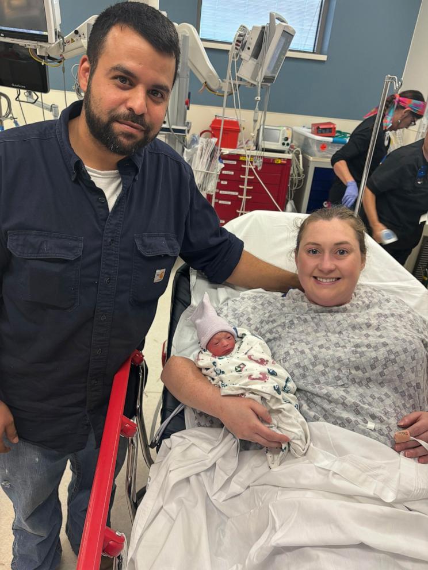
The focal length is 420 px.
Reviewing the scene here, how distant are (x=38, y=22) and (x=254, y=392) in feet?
6.38

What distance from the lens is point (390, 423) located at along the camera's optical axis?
1121 mm

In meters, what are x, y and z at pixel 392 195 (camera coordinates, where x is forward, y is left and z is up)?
(2.45, -1.05, 0.53)

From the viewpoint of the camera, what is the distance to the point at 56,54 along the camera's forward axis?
2.23m

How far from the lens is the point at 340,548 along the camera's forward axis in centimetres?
82

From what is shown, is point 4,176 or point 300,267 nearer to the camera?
point 4,176

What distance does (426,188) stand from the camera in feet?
7.80

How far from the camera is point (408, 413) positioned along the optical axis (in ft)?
3.84

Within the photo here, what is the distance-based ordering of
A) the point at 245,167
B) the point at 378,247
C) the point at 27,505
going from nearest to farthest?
1. the point at 27,505
2. the point at 378,247
3. the point at 245,167

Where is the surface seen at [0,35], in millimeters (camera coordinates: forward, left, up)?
(2004, 1030, 1205)

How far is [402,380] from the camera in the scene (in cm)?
120

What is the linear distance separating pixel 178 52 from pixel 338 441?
1037mm

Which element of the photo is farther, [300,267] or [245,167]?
[245,167]

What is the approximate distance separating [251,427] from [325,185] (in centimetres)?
381

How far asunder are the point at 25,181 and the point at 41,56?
1.70 metres

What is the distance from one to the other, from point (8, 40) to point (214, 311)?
175cm

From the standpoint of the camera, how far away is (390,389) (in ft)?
3.92

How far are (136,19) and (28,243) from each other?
562 mm

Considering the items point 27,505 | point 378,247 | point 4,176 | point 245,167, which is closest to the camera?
point 4,176

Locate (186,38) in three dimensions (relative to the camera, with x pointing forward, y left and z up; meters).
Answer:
(2.33, 0.16, 1.38)

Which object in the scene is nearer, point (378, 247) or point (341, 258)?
point (341, 258)

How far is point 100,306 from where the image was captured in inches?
40.6

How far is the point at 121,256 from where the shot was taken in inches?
40.8
